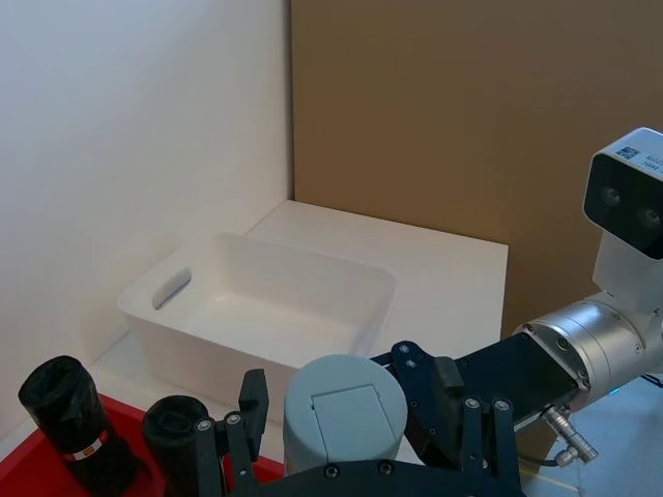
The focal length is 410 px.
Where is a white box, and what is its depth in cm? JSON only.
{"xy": [235, 304], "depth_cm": 63.0}
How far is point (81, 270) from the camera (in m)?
0.49
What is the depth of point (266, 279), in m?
0.61
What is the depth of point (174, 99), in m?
0.57
